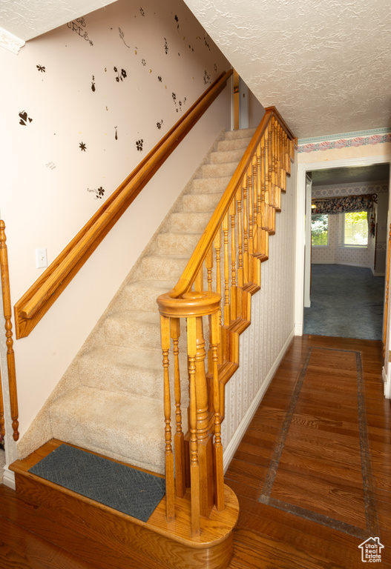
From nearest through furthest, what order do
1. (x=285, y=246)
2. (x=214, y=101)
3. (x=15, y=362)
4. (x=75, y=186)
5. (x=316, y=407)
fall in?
(x=15, y=362)
(x=75, y=186)
(x=316, y=407)
(x=285, y=246)
(x=214, y=101)

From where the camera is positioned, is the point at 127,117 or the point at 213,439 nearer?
the point at 213,439

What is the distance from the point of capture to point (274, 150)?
305 centimetres

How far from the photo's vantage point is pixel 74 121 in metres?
2.24

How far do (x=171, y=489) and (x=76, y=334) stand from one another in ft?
4.08

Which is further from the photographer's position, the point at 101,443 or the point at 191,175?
the point at 191,175

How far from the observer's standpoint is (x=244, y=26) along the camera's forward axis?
5.78 feet

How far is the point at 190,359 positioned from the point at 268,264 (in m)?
1.77

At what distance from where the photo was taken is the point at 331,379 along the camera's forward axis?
3.17 m

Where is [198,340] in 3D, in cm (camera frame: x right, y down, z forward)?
(1, 22, 135)

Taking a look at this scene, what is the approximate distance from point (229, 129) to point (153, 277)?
3085mm

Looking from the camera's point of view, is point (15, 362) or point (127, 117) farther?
point (127, 117)

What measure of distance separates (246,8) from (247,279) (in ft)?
4.85

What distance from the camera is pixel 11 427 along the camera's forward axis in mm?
1888

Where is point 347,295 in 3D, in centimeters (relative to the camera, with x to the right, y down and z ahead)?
(303, 23, 688)

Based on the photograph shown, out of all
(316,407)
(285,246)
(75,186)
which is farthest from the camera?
(285,246)

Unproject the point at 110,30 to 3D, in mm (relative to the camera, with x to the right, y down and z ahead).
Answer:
(-622, -1873, 2541)

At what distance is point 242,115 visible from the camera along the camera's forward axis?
585cm

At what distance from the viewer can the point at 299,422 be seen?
8.14ft

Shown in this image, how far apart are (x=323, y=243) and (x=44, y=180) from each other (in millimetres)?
11888

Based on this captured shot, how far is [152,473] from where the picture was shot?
1.79m

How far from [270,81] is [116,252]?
167 cm

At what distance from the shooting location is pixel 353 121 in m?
3.34
